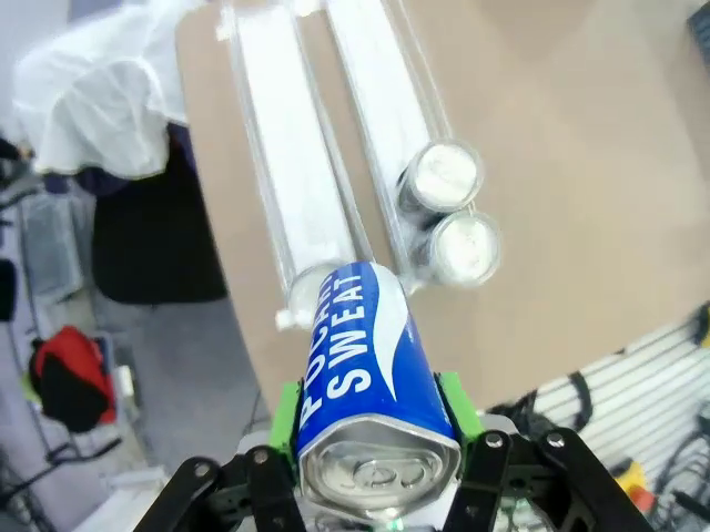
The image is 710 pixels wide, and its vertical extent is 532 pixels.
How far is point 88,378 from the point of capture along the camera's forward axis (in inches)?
44.33

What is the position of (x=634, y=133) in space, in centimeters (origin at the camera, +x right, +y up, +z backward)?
(37.6, 18.8, -43.1)

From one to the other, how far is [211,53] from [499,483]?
0.52 m

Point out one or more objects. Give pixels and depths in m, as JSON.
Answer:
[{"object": "blue can", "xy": [366, 334], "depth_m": 0.136}]

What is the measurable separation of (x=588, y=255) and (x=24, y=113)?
1.09 metres

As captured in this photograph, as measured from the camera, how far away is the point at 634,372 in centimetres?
57.3

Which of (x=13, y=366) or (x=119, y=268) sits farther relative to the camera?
(x=13, y=366)

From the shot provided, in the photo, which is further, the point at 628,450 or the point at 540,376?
the point at 628,450

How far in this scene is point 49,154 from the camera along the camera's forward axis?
2.255ft

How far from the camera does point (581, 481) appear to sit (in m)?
0.08

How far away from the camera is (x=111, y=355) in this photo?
47.96 inches

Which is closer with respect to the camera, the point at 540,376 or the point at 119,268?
the point at 540,376

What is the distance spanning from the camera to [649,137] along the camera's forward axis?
431 mm

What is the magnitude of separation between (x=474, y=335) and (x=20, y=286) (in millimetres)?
1790

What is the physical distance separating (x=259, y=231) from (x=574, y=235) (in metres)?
0.37

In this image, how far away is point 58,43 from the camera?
2.009 feet

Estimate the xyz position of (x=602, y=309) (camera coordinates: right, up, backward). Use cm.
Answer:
(31.0, -4.6, -43.8)

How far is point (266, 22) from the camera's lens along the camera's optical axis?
0.42 m
